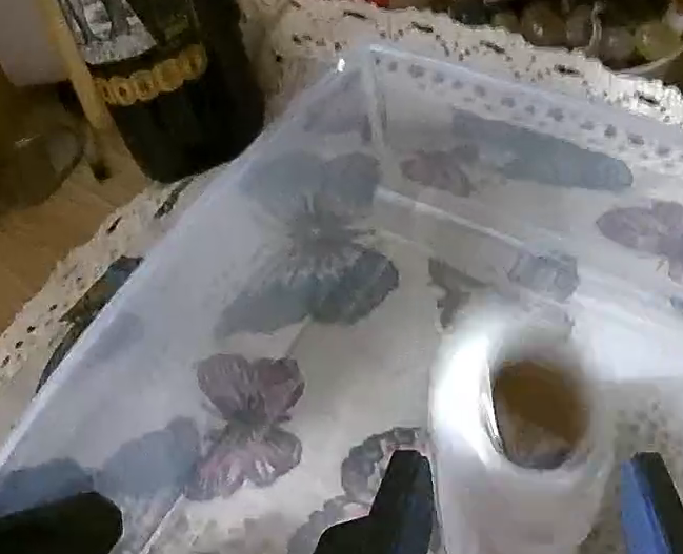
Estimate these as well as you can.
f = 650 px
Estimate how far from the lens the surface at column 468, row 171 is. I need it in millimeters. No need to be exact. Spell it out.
Two hundred ten millimetres.

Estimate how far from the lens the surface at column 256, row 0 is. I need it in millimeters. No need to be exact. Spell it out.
Two hundred seventy-six millimetres.

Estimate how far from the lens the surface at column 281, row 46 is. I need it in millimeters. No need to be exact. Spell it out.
Two hundred ninety-seven millimetres.

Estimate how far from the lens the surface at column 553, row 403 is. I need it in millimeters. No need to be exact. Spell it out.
One hundred sixty-four millimetres.

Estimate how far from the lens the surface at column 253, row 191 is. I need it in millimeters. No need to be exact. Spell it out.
One hundred seventy-seven millimetres.

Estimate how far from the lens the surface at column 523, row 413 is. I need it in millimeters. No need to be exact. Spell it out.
One hundred sixty-five millimetres.

